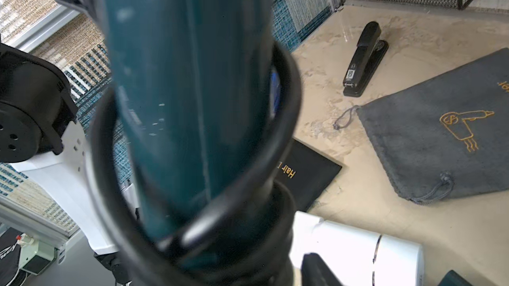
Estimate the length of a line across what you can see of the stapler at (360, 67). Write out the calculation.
Physical size ≈ 15.1 cm
Opposite edges: (347, 95), (380, 29)
Apparent size = √((380 − 347)² + (95 − 29)²) = 74 px
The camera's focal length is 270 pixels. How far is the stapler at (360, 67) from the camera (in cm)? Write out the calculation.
Distance = focal length × physical size ÷ apparent size = 270 × 15.1 ÷ 74 = 55.1 cm
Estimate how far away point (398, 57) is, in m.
0.555
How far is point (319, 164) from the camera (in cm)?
47.5
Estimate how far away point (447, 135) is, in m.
0.408
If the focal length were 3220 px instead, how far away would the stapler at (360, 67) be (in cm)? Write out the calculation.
Distance = focal length × physical size ÷ apparent size = 3220 × 15.1 ÷ 74 = 657.1 cm
